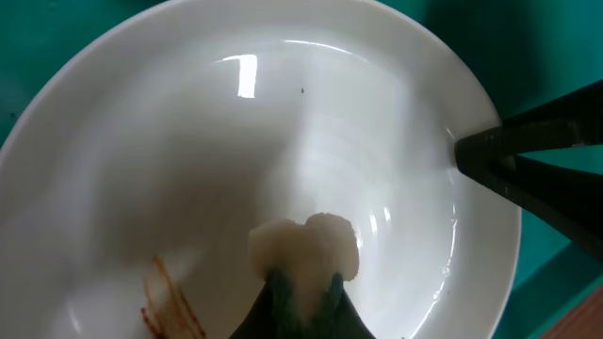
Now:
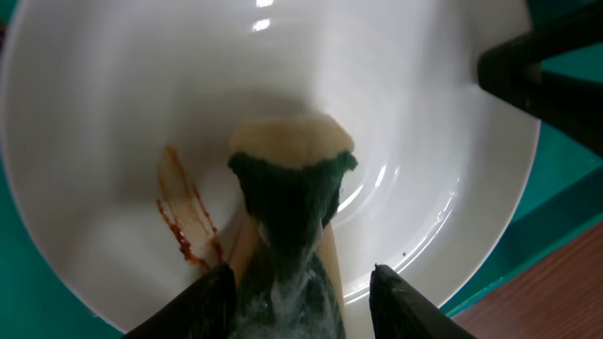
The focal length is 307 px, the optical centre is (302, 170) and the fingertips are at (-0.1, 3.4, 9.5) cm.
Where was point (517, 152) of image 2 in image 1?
[504, 228]
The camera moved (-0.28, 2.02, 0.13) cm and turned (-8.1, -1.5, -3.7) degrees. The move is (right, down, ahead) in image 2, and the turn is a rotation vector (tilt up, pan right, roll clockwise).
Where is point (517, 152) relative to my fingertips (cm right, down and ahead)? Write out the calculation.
Same point in image 1: (504, 228)
Lens distortion: small
Without the rotation = (504, 228) rotated by (8.1, 1.5, 3.7) degrees = (509, 198)
Parallax in y = 198 - 152 = 46 px
Pixels from centre = 198 - 170 = 28 px
Depth = (focal length * move down - pixels from centre * move ahead) / parallax = (307 * 2.02 - 28 * 0.13) / 46 = (620.14 - 3.64) / 46 = 616.5 / 46 = 13.4 cm
Right of the camera = (x - centre x) * depth / focal length = (517 - 302) * 13.4 / 307 = 9.4 cm
Down from the camera = (y - centre y) * depth / focal length = (152 - 170) * 13.4 / 307 = -0.8 cm
Offset = (right, down, depth) - fingertips = (9.4, -0.8, 13.4) - (-0.1, 3.4, 9.5) = (9.5, -4.2, 3.9) cm
Would closing now pinch that exact spot? no
